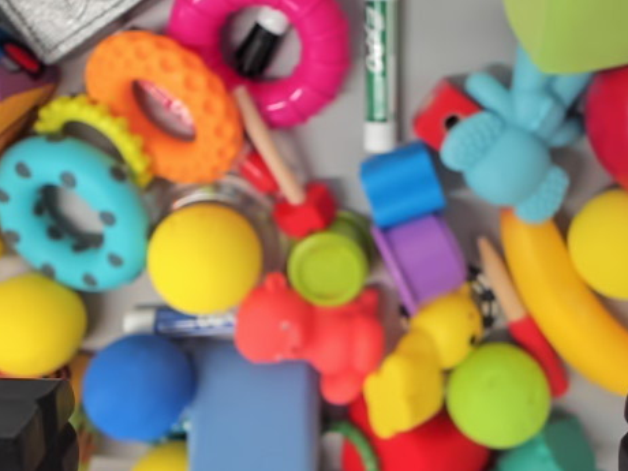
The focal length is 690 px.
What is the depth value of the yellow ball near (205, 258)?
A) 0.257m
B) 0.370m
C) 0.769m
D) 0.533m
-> B
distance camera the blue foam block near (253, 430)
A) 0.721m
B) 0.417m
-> B
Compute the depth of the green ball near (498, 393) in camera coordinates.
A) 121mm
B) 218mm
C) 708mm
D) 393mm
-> D
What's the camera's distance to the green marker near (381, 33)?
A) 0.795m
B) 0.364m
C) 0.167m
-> B
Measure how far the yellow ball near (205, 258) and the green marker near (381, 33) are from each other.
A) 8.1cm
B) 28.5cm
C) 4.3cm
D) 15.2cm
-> D
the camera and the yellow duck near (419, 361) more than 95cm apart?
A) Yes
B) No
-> B
